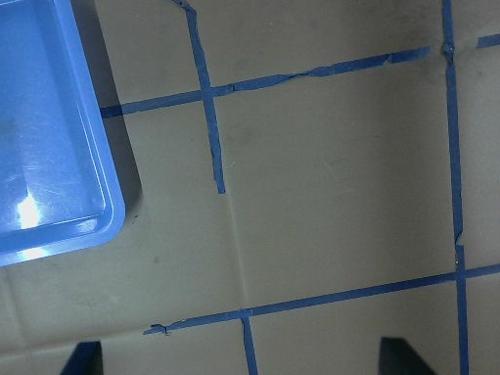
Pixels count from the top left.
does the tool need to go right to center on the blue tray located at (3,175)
no
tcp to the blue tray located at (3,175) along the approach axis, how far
The blue tray located at (3,175) lies ahead of the gripper tips, along the gripper axis, by 30.3 cm.
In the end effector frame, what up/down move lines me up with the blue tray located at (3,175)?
According to the wrist camera, the blue tray located at (3,175) sits relative to the claw's center line at 3.4 cm up.
